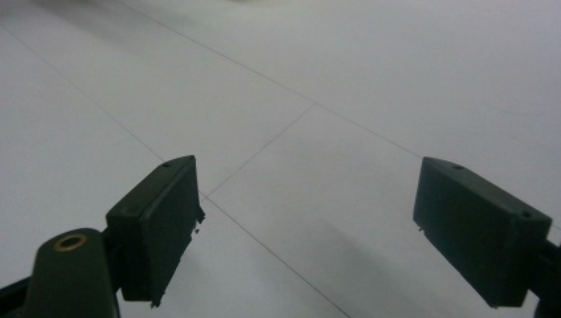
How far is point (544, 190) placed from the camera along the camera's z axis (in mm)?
146

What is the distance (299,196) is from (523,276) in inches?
3.67

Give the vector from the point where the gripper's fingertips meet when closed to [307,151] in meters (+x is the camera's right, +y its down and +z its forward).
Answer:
(0.007, -0.010, 0.049)

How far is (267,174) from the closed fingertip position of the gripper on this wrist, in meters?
0.04

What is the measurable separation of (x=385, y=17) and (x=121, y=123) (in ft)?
0.78

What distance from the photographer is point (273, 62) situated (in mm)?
216

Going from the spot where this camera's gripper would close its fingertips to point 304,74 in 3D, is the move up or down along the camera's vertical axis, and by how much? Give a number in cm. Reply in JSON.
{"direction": "up", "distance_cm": 6.7}

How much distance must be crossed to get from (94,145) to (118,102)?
3.7 centimetres

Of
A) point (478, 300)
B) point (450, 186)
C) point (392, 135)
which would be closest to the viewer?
point (450, 186)

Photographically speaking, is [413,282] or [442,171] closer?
[442,171]

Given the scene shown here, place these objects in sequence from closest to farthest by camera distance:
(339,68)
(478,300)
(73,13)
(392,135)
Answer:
(478,300) < (392,135) < (339,68) < (73,13)

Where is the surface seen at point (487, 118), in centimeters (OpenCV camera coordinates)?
(13.0, -2.5, 17.9)

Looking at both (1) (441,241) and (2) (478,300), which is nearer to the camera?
(1) (441,241)

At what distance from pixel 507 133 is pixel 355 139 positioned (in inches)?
3.66

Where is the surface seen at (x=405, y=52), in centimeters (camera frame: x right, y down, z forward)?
(9.9, -8.4, 22.5)

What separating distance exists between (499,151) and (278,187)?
12.8 cm

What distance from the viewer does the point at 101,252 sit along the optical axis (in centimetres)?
5.9

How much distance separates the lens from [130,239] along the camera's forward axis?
0.07 metres

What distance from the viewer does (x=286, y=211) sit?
138 mm

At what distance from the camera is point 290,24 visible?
0.25m

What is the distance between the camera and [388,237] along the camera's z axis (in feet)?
0.43

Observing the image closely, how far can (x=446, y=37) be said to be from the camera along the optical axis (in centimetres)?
23.9

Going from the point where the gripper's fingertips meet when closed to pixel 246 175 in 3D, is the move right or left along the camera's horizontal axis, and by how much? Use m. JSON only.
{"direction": "left", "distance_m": 0.026}

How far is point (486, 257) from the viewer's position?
6.5 cm

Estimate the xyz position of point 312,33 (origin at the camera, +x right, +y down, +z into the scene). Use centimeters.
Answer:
(2.8, -10.5, 24.2)

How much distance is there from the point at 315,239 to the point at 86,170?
12.6 cm

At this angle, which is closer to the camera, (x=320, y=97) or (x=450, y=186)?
(x=450, y=186)
